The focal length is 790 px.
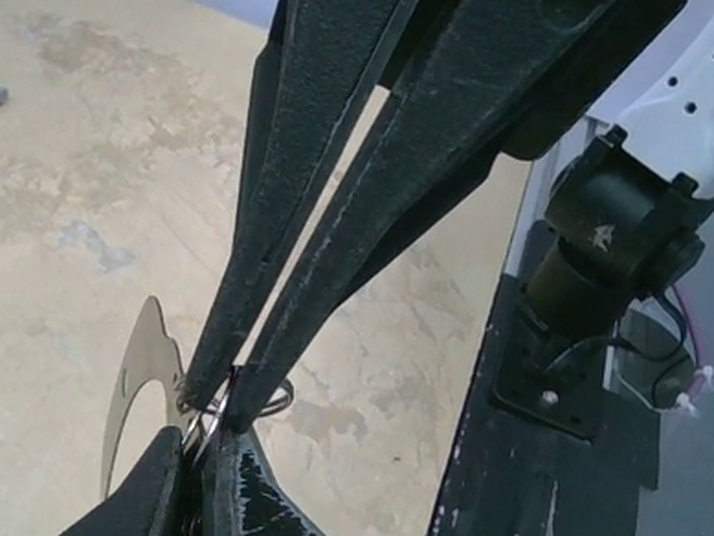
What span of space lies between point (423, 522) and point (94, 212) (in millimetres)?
301

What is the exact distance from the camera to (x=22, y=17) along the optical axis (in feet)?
2.226

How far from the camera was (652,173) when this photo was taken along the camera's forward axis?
47.7 cm

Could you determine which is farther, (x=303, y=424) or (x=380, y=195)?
(x=303, y=424)

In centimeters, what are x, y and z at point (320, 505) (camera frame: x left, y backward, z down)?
(2.1, -43.2, 13.2)

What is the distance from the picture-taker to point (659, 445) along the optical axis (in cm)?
52.8

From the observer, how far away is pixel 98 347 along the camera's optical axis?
45.9cm

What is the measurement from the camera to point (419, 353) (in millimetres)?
534

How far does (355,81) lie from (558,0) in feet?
0.089

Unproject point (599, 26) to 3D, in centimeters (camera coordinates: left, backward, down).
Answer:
(-3.2, -11.1, -3.2)

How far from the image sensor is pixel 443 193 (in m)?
0.123

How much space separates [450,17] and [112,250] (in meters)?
0.447

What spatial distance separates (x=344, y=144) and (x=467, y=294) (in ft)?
1.589

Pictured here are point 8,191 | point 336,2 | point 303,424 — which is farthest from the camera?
point 8,191

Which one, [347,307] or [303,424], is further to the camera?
[347,307]

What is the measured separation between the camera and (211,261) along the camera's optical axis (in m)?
0.536

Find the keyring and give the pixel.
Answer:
(272,395)

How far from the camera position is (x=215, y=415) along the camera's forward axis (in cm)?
12.7
